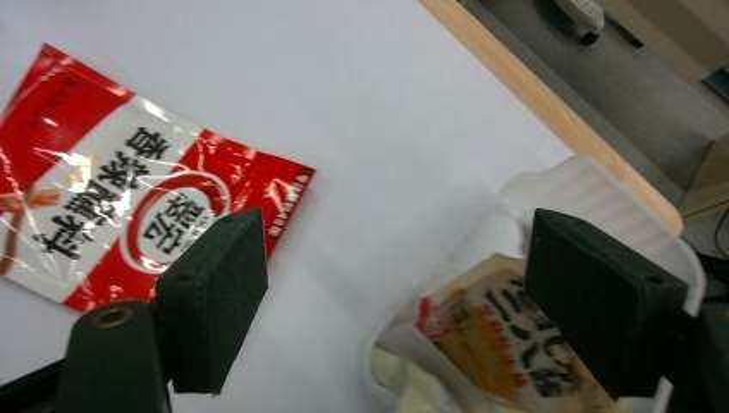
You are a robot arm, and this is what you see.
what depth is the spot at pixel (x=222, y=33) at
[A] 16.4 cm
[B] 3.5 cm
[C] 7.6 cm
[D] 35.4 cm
D
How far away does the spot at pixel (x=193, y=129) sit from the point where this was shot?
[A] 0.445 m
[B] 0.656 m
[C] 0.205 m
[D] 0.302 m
D
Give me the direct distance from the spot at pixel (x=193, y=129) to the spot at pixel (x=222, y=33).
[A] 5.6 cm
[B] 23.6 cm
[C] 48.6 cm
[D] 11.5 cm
D
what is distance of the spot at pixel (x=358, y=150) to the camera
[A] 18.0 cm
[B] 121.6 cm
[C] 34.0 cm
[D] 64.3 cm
C
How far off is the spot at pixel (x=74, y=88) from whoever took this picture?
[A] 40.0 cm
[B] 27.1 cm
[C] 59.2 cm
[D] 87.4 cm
B
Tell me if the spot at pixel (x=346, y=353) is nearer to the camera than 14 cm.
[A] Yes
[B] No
B
